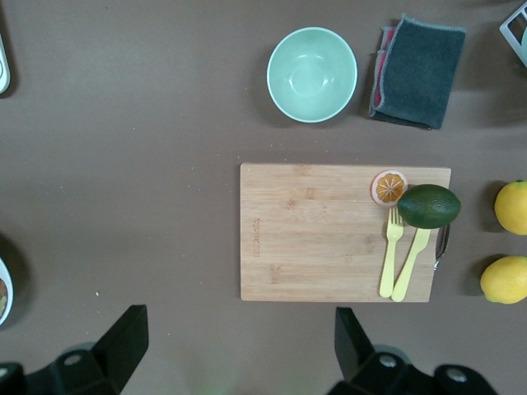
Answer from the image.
How much lateral travel brings the tool tip in line with the cutting board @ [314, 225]? -> right 93 mm
Measured only along the gripper's pointing direction, how far away from the fingertips is the cutting board? -> approximately 353 mm
